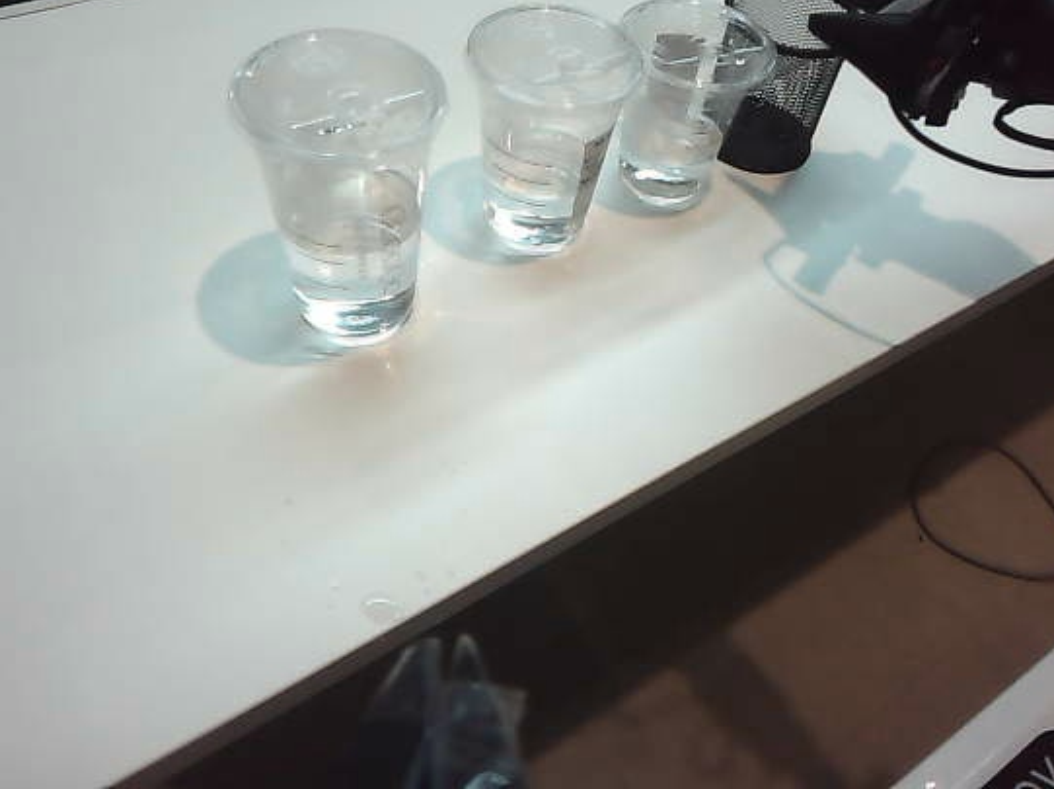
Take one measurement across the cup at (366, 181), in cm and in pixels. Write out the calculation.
True size ≈ 15.5 cm
Edge pixels: (315, 29), (410, 311)
Size in pixels = √((410 − 315)² + (311 − 29)²) = 298 px
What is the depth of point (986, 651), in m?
1.166
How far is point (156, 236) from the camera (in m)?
0.529
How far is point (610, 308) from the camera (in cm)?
52.9
